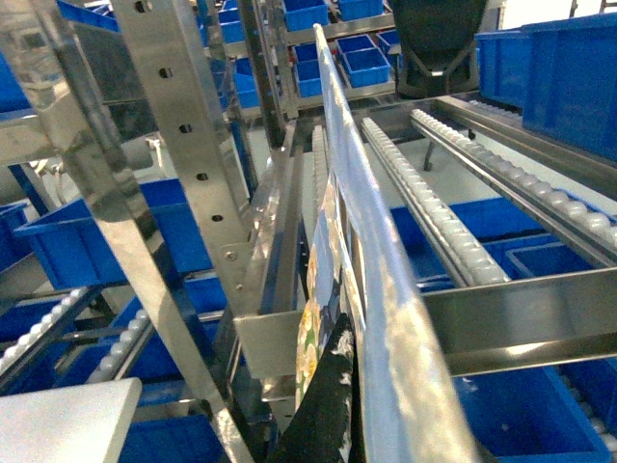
> what is the distance from camera to pixel column 178, row 405 minus the distance to pixel column 237, row 275
Round it. Spell it out.
Seven centimetres
> Pixel column 426, row 351 closer than pixel column 189, row 308?
Yes
> Roughly how far is pixel column 499, row 126 from pixel column 189, row 308 in the actual scene? Round it. Spell it out.
Seventy centimetres
> If I'm looking through this camera, how far away is pixel column 499, row 126? Round it. Spell it out.
Eighty centimetres
> Guess how far pixel column 55, row 248 is from the lens. Round it. Spell it out.
Ninety centimetres
> If I'm looking through this camera, how far away is pixel column 401, row 129? Round it. Spell it out.
One hundred fourteen centimetres
